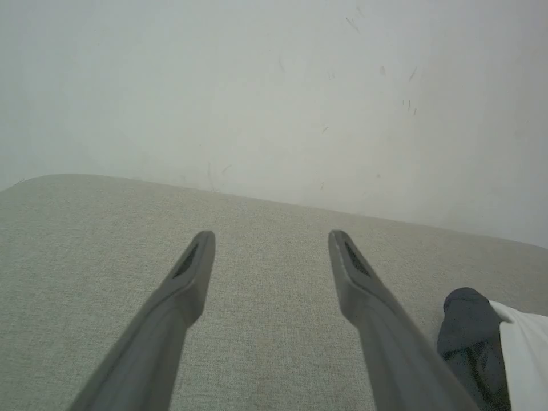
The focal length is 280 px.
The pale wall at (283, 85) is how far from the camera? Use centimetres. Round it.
Roughly 56 cm.

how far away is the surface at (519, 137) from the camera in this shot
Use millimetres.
Roughly 606 mm.

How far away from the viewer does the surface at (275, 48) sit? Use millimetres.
Roughly 526 mm.

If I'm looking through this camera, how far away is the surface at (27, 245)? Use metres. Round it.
Roughly 0.30 m.

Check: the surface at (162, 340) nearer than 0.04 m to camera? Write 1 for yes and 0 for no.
0

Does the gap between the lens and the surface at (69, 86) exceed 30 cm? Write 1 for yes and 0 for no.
1

